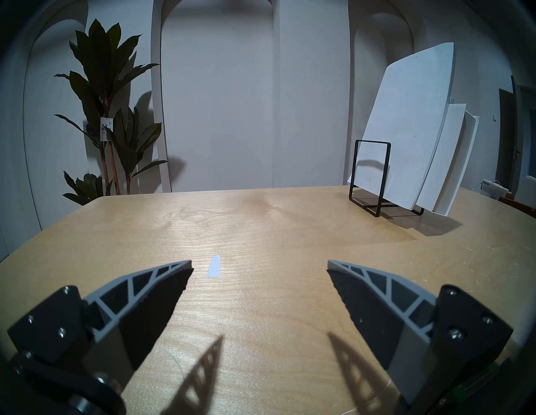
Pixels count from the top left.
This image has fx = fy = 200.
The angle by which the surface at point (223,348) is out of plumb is 90 deg.
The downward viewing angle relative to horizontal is 20 deg.
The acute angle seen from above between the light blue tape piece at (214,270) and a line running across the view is 78 deg.
